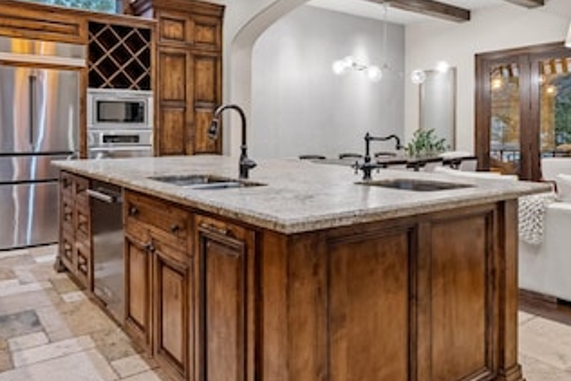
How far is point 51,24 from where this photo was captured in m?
4.53

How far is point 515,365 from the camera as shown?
2315 millimetres

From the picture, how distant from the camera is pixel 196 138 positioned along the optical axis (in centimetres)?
576

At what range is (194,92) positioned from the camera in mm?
5666

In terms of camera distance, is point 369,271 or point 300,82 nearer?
point 369,271

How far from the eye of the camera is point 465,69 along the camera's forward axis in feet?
25.9

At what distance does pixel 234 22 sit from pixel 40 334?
4.00 meters

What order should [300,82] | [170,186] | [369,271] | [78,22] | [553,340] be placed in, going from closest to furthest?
[369,271] < [170,186] < [553,340] < [78,22] < [300,82]

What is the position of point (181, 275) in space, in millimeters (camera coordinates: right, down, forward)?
(-426, 331, 1986)

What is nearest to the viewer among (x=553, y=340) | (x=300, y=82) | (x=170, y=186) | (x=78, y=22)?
(x=170, y=186)

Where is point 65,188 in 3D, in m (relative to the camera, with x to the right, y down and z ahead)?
(-1.71, -0.03, 3.69)

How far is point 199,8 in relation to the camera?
552 centimetres

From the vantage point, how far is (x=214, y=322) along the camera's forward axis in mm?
1814

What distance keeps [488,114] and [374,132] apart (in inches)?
74.7

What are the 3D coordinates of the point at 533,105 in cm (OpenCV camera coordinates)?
(364, -129, 716)

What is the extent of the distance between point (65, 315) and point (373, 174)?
2.10 m

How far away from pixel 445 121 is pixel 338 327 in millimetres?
7356

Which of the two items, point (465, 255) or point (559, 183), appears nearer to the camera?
point (465, 255)

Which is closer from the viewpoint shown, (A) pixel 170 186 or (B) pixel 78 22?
(A) pixel 170 186

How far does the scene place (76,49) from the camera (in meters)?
4.68

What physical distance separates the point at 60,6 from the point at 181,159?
233cm

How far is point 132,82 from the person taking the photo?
205 inches

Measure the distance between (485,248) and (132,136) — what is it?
4.04m
